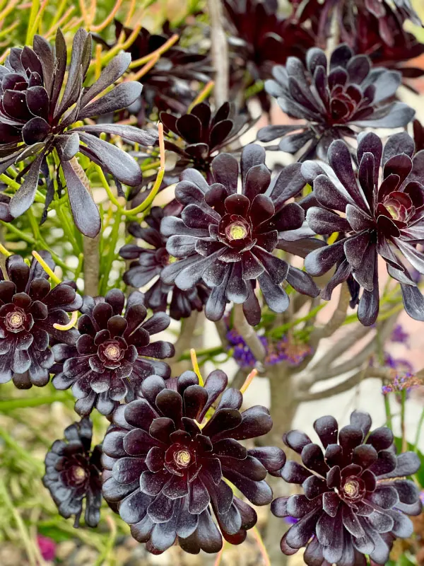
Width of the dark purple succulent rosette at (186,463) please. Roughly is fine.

15 cm

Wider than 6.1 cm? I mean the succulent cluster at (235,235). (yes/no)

yes

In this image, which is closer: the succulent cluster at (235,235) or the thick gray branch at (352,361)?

the succulent cluster

